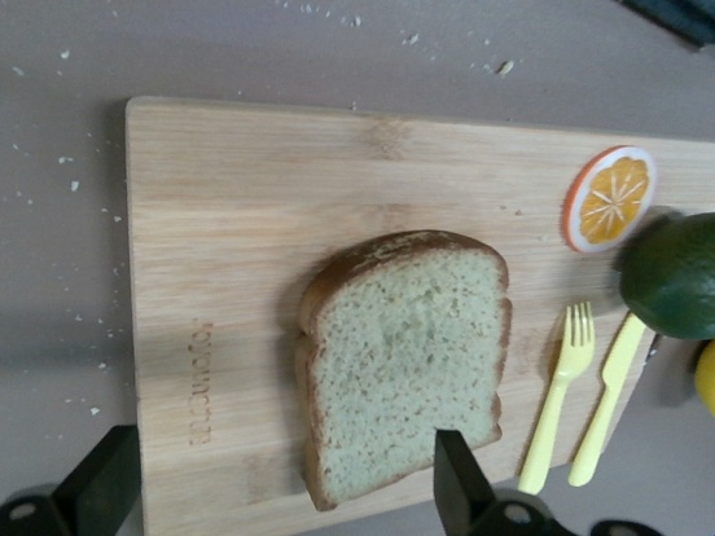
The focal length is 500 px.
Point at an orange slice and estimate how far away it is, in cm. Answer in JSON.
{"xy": [610, 194], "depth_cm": 25.4}
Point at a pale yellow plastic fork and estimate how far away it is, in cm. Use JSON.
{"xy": [578, 330], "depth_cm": 28.6}
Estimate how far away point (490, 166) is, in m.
0.226
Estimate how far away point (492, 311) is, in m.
0.241
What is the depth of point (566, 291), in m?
0.280
